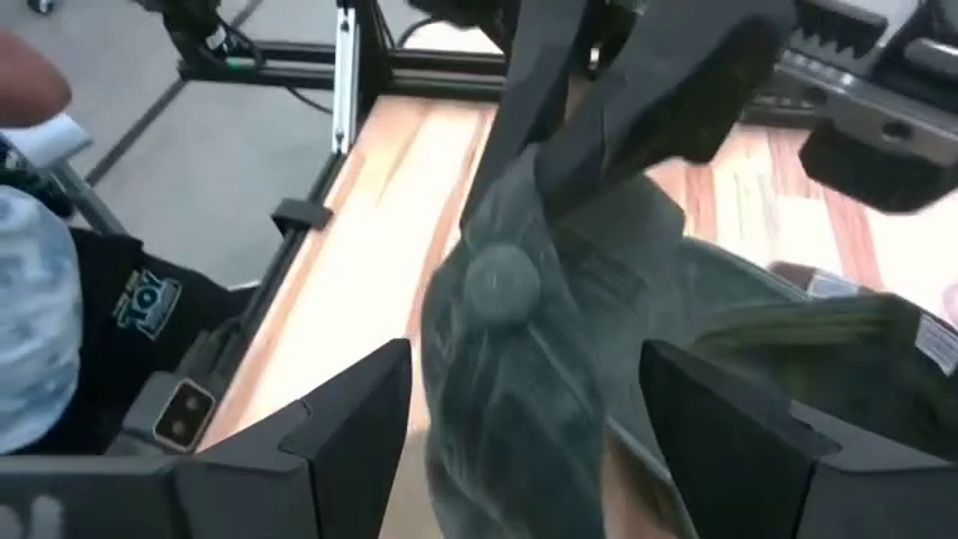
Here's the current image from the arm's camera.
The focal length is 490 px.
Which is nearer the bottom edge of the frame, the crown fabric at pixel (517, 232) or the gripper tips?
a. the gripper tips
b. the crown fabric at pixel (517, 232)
a
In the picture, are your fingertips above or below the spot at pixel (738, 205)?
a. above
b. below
b
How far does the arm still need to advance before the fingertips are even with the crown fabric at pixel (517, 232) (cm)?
0.8 centimetres
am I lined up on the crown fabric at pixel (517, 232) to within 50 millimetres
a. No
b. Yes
b
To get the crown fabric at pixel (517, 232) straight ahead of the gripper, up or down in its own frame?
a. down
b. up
b
